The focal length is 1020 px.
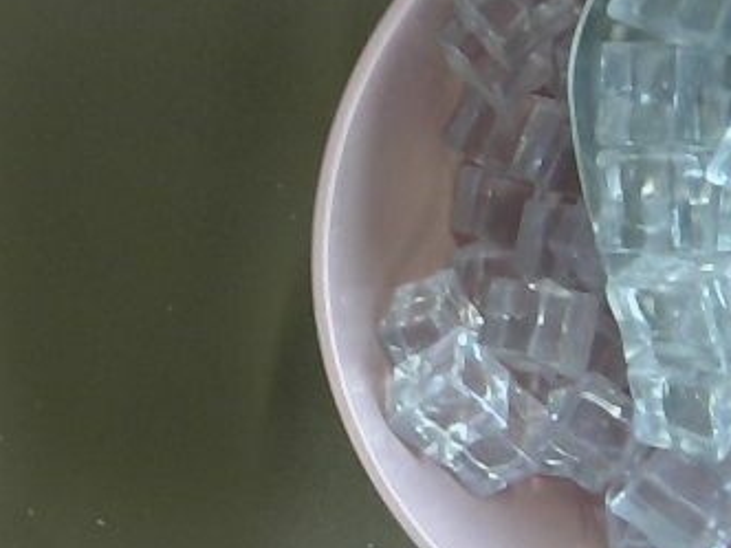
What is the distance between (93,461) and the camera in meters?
0.336

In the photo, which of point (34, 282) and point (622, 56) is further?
point (34, 282)

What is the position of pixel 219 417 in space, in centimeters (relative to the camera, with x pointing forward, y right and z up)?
(33.5, -4.8, -4.7)

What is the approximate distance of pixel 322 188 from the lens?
223 millimetres

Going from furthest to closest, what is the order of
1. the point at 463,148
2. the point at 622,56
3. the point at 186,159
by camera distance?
the point at 186,159
the point at 463,148
the point at 622,56

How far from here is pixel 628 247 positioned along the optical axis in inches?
9.51

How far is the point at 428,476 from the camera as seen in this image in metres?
0.265

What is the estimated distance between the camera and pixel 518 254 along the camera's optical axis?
28.7 centimetres

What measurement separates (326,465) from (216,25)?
14.7cm

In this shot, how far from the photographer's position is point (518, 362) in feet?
0.889

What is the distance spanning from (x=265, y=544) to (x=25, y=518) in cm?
8.0

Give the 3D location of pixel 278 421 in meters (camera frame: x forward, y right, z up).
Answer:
(0.335, -0.028, -0.048)

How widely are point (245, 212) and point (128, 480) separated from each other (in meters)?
0.097

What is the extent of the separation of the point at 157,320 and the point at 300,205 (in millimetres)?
60

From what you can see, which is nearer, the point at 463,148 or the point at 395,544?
the point at 463,148

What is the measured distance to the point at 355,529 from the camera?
1.120ft

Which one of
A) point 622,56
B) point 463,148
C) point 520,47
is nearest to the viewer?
point 622,56

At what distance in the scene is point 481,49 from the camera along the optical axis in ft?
0.854

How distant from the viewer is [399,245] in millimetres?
294

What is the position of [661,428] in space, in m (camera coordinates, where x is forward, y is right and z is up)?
(0.253, 0.070, -0.036)

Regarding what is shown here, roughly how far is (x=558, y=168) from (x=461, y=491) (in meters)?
0.090

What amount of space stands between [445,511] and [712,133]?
11.0cm

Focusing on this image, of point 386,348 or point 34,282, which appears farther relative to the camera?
point 34,282
